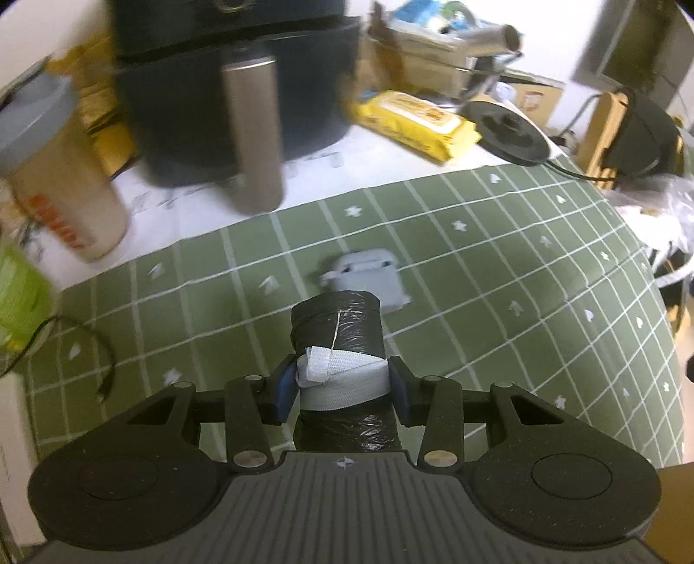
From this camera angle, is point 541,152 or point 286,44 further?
point 541,152

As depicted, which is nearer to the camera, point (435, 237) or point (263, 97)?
point (263, 97)

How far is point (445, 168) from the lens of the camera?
0.35 m

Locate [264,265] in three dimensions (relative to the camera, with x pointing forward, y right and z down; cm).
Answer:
(26.5, -6.7, -2.0)

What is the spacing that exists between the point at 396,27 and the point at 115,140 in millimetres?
393

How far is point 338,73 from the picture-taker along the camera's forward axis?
25.8cm

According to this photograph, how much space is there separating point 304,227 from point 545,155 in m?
0.37

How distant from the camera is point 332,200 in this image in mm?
305

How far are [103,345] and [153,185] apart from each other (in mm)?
186

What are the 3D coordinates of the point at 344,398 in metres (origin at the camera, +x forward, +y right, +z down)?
(0.127, 0.000, 0.045)

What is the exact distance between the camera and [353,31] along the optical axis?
0.743ft

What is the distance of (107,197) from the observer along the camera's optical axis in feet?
0.72

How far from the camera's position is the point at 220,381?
0.22 meters

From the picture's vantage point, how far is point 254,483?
0.168ft

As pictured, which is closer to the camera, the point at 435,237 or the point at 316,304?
the point at 316,304

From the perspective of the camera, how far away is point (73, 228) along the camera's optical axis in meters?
0.20

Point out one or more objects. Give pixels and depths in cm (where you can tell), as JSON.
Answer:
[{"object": "green cloth", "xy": [499, 269], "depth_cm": 28.4}, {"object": "earbud case", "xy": [369, 282]}, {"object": "black roll", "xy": [338, 330], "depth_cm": 14.0}, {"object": "white band", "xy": [343, 382]}]

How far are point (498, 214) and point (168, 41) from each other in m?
0.36
